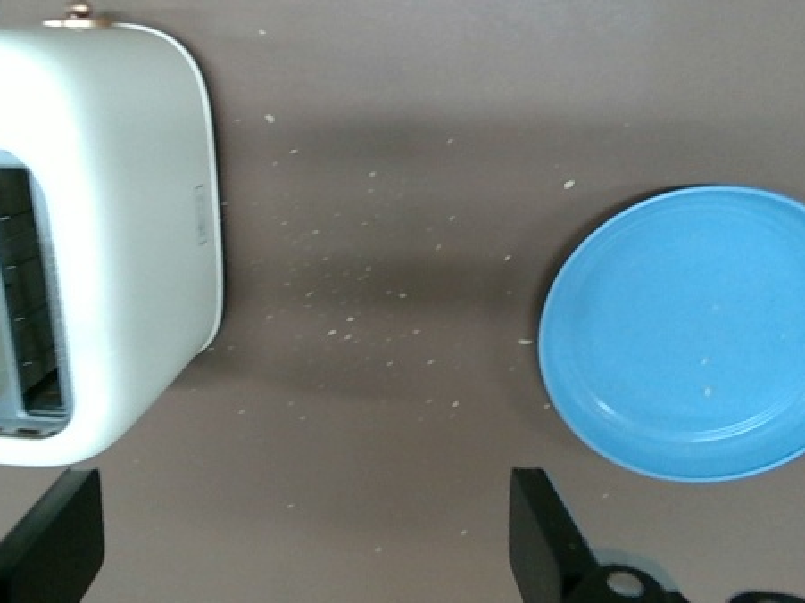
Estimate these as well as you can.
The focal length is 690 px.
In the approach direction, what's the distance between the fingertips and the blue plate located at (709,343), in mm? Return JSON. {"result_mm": 275}
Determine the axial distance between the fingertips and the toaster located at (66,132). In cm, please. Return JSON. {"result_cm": 15.2}
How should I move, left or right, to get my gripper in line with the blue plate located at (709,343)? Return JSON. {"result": "right"}
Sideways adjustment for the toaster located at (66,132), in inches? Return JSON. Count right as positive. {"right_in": -4.6}
